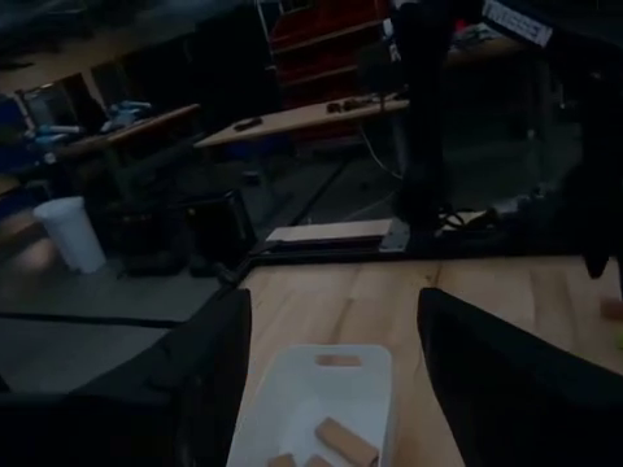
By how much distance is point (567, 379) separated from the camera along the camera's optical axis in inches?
2.44

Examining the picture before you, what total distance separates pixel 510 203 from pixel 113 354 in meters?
2.313

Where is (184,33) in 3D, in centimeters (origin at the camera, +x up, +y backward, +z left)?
(206.7, -429.2, 130.6)

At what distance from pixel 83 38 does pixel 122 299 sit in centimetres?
320.6

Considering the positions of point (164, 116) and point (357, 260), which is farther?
point (164, 116)

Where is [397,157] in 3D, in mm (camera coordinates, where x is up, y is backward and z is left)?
(573, -3198, -650)

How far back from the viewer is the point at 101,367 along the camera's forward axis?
2310mm

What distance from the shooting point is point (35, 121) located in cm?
403.6

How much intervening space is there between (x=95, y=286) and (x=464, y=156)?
10.595ft

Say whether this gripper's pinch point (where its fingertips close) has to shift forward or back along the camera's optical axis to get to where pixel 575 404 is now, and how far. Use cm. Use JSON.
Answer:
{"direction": "back", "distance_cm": 5.4}

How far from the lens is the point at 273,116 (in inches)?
143.00

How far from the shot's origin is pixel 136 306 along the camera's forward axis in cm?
283.1

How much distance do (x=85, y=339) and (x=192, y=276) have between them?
2.623 ft

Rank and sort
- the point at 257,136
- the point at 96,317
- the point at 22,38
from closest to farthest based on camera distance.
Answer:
the point at 96,317, the point at 257,136, the point at 22,38

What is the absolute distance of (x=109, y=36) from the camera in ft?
14.954

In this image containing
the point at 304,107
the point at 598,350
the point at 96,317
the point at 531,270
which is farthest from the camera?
the point at 304,107

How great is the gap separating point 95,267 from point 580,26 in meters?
3.904

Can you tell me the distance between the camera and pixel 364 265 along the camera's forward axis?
0.821 metres

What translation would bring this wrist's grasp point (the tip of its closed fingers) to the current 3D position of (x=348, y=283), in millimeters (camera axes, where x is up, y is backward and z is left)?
(-72, -667, -60)

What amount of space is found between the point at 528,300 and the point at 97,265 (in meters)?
3.742

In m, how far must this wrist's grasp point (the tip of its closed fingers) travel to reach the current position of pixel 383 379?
0.403

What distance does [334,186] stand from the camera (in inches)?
155.00

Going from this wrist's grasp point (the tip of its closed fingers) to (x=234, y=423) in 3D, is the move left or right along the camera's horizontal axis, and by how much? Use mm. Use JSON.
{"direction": "left", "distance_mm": 24}

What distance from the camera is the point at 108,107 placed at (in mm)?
4188

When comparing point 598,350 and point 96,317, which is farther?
point 96,317

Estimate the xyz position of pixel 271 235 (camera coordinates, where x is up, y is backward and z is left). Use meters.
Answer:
(-0.005, -1.039, 0.098)

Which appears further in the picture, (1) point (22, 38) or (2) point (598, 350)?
(1) point (22, 38)
